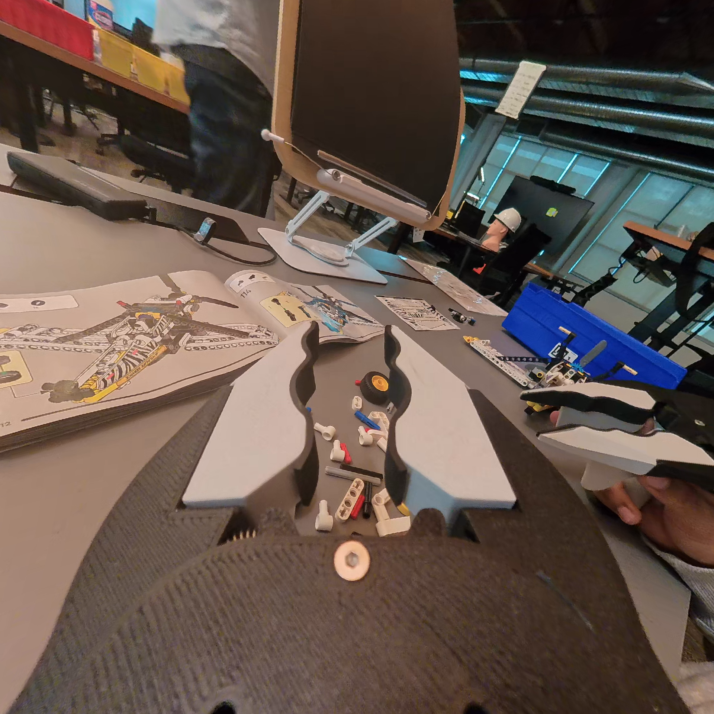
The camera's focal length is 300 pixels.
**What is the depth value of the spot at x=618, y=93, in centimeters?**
386.7 centimeters

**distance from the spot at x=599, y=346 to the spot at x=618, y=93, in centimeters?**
567.9 centimeters

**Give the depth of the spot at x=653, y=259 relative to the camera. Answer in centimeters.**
153.0 centimeters

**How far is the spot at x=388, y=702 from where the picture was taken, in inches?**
1.5 inches

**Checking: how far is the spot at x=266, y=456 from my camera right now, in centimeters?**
7.2 centimeters

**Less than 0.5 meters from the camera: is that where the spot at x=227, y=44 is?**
nope

